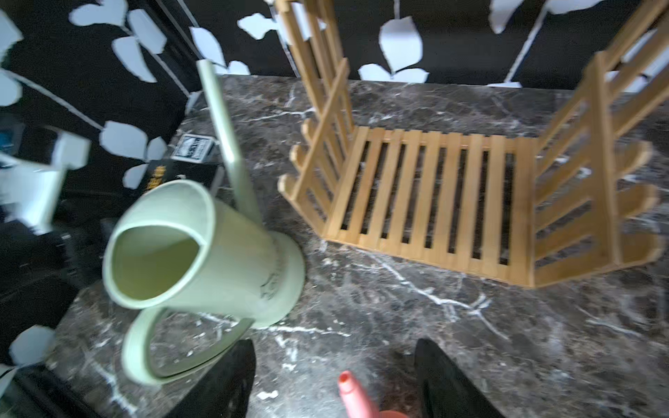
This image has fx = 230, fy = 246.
(1) At what distance from the camera does the spot at pixel (357, 294) appear, in cm? Roughly is fine. Number only.
Solution: 35
(2) Which has the larger depth value, the spot at pixel (256, 109) or the spot at pixel (593, 129)?
Solution: spot at pixel (256, 109)
(3) I'd like the distance from the camera to the spot at pixel (450, 337). Measure in cm. Roughly is fine. Number only.
Solution: 31
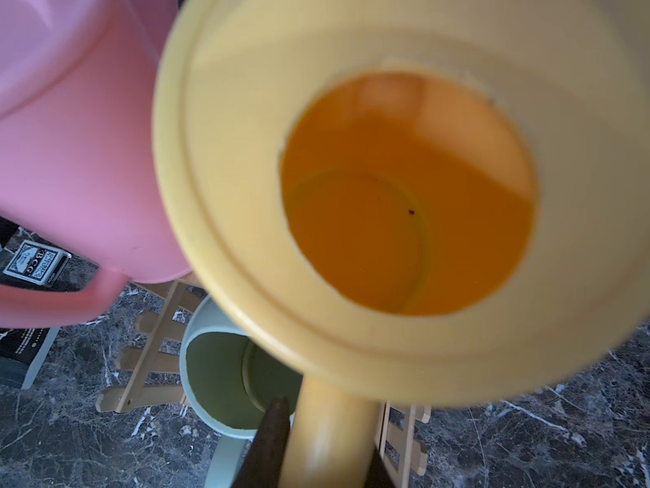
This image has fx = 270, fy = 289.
(4) At what distance from the camera does the spot at pixel (570, 470) appear, in cm? Roughly is fine. Number only.
Solution: 36
(5) I'd like the distance from the camera to the spot at pixel (603, 452). Measure in cm. Roughly is fine. Number only.
Solution: 36
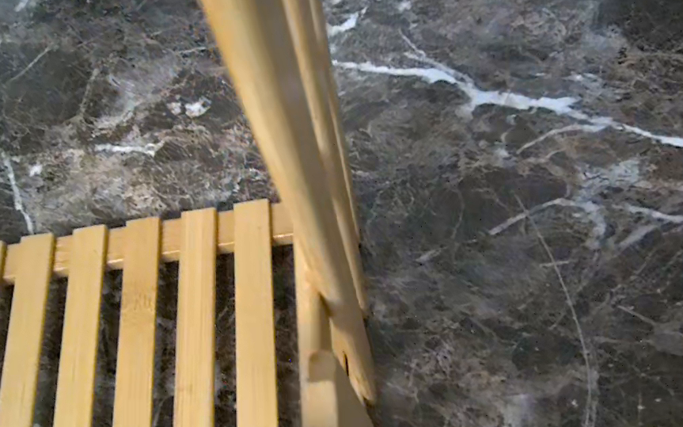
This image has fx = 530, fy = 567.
(6) At what distance from the camera does the spot at pixel (492, 84) appear, in cm? Roughly is fine. Number only.
Solution: 32
(7) I'd like the distance from the camera to the spot at pixel (674, 394). Measure in cm. Roughly is fine. Number only.
Solution: 24
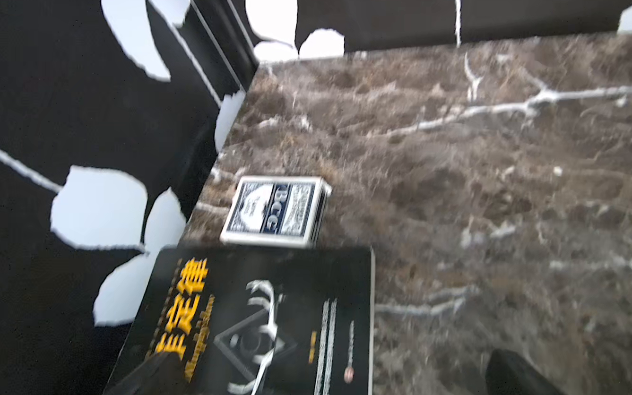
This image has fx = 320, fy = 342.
(8) At what distance from the camera does the spot at pixel (75, 205) appear, in cm? Roughly is fine. Number only.
Solution: 30
(9) I'd like the distance from the camera to the spot at pixel (10, 71). Measure in cm. Roughly is fine. Number only.
Solution: 25
